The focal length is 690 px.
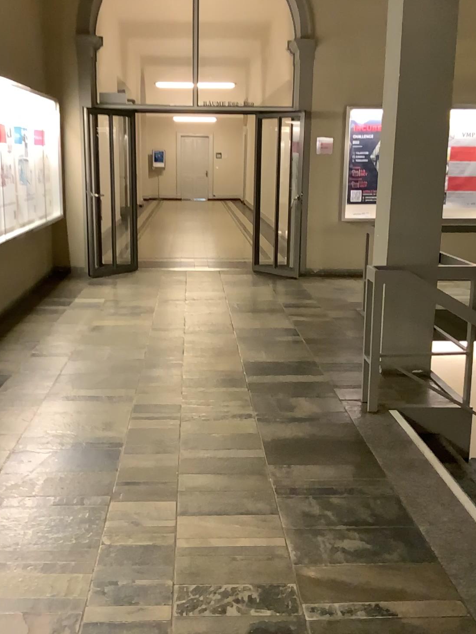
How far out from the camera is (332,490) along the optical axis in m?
3.32

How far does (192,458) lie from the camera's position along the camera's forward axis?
3.64m

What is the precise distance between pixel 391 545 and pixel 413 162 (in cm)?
259

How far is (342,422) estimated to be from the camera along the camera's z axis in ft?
13.6

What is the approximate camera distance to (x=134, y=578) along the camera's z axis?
259 cm

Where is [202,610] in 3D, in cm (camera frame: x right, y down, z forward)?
(-12, 101, 243)

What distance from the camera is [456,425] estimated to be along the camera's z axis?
441 cm

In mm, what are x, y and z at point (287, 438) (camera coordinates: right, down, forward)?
(276, 680, 3903)

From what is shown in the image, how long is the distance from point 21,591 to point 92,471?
3.20 ft

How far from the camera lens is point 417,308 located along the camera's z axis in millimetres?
4341

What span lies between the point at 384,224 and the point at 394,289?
44 centimetres

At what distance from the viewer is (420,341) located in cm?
450

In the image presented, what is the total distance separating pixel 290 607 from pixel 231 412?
74.2 inches

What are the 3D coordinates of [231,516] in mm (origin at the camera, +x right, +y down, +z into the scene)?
(-26, 873, 3059)

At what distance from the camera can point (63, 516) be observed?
3002mm

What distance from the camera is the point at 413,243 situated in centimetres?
441
